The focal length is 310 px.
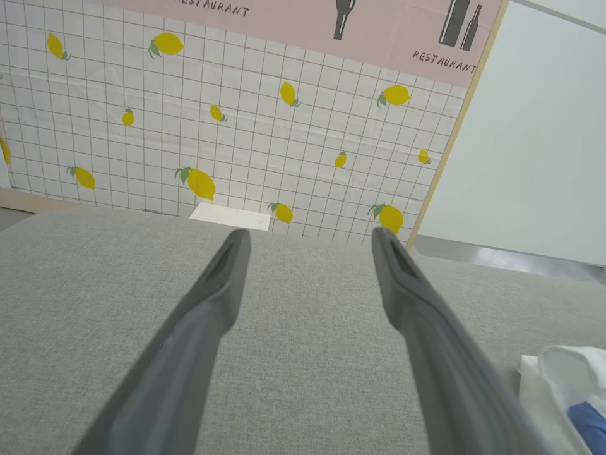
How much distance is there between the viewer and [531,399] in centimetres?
24.5

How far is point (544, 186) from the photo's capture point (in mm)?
1099

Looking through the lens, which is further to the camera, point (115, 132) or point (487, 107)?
point (487, 107)

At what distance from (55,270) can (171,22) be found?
66.4 cm

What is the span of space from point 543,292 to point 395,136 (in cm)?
53.1

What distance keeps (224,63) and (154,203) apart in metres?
0.444

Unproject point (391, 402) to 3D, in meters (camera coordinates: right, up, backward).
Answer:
(0.064, -0.128, -0.230)

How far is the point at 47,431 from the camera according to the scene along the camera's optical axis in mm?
170

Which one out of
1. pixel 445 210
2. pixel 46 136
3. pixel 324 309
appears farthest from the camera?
pixel 445 210

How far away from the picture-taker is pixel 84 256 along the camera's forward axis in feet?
1.010

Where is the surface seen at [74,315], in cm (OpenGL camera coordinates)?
(-18.2, -7.0, -24.2)

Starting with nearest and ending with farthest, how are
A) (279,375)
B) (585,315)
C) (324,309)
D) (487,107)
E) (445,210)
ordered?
(279,375)
(324,309)
(585,315)
(487,107)
(445,210)

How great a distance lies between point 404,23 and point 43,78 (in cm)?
89.9

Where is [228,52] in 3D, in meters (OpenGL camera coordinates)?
(-0.180, 0.423, -0.727)

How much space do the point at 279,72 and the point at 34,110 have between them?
65.3cm

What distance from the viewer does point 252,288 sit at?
311 millimetres

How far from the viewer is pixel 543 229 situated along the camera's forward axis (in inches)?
46.60

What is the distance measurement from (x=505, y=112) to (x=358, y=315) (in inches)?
39.30

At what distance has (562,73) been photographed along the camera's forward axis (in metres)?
0.924

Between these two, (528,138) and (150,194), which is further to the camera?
(528,138)

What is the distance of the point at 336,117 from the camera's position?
805mm

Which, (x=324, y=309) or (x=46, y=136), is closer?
(x=324, y=309)

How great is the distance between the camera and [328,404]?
22.0 centimetres
